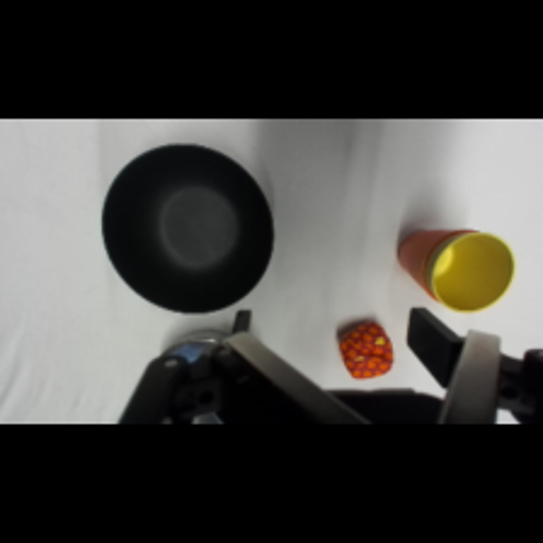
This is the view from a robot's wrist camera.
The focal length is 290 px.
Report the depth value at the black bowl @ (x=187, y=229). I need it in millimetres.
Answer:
About 359 mm from the camera.
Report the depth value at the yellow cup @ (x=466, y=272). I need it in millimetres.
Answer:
About 325 mm from the camera.
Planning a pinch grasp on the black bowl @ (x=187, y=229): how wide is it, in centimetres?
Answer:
Roughly 17.3 cm.
